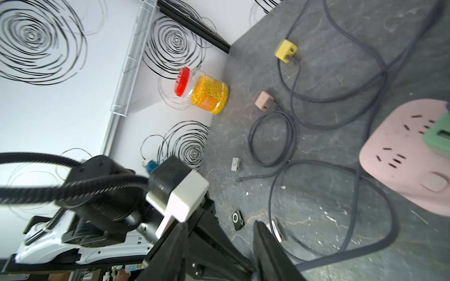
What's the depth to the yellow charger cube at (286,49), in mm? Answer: From the viewpoint of this photo, the yellow charger cube at (286,49) is 393 mm away.
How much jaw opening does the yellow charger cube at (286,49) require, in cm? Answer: A grasp on the yellow charger cube at (286,49) requires a jaw opening of about 4.6 cm.
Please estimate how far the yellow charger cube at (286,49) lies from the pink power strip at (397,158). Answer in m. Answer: The 3D distance between the yellow charger cube at (286,49) and the pink power strip at (397,158) comes to 0.316 m.
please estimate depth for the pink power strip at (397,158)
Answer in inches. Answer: The pink power strip at (397,158) sits 7.2 in from the camera.
